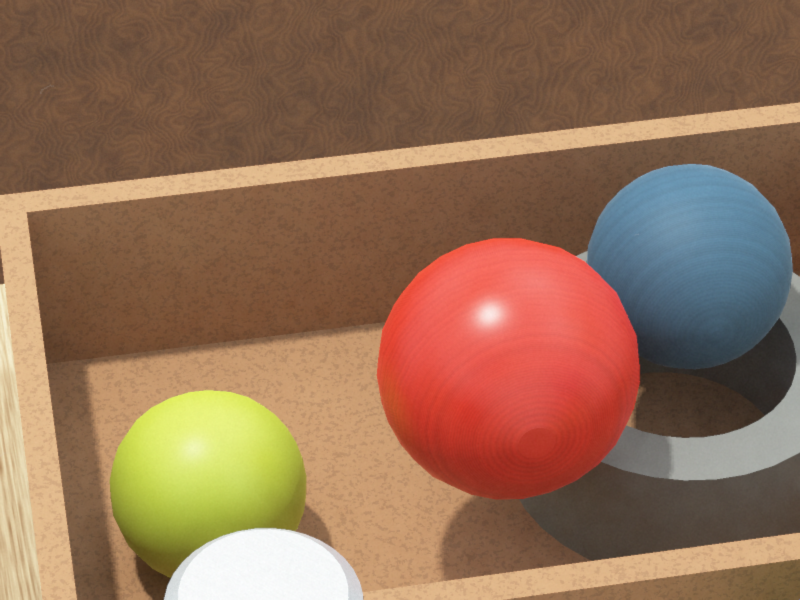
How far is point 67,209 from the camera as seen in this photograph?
3.132 ft

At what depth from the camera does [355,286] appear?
3.292ft

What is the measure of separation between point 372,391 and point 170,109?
19.05 inches

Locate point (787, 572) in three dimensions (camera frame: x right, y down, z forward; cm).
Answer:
(11.5, 8.1, 84.9)

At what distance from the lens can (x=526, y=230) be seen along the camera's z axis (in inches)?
39.35

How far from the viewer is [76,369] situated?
100.1 cm

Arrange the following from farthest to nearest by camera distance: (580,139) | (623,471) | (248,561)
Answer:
1. (580,139)
2. (623,471)
3. (248,561)

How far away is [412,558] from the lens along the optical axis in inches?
37.00

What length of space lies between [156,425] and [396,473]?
10.1cm

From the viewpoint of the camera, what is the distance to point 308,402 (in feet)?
3.25

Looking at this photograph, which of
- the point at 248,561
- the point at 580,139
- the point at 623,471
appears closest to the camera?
the point at 248,561

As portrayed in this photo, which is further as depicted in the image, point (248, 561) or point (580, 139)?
point (580, 139)

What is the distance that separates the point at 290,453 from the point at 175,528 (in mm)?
44

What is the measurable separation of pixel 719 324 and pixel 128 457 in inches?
7.51

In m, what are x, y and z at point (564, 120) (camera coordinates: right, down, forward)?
(0.087, -0.095, 1.513)

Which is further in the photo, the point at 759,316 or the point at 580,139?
the point at 580,139

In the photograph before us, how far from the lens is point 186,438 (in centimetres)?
89.4

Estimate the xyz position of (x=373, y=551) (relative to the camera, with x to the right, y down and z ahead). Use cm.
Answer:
(-0.9, 8.2, 94.2)

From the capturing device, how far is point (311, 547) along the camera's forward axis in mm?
771

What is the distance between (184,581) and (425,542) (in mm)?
194

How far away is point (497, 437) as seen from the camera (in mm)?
852

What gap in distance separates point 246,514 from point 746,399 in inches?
7.75

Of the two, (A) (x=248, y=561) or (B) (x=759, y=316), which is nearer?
(A) (x=248, y=561)
